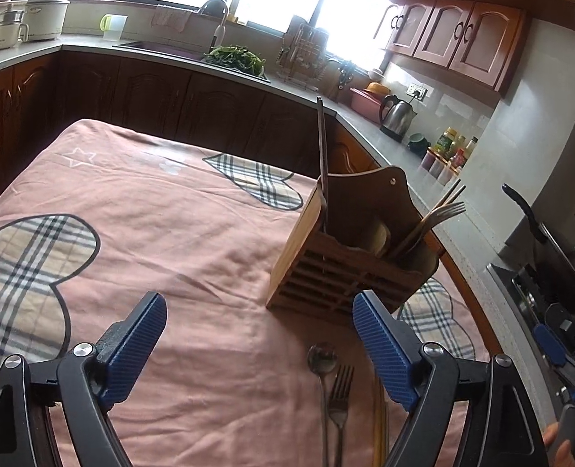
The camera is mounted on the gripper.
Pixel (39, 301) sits 17.0 centimetres from the camera.
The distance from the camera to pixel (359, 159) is 103.4 centimetres.
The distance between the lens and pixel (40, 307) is 16.8 centimetres.
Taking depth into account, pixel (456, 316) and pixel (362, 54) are 195.7 centimetres apart.
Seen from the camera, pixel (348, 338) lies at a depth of 31.5 centimetres.
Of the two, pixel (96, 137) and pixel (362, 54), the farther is pixel (362, 54).
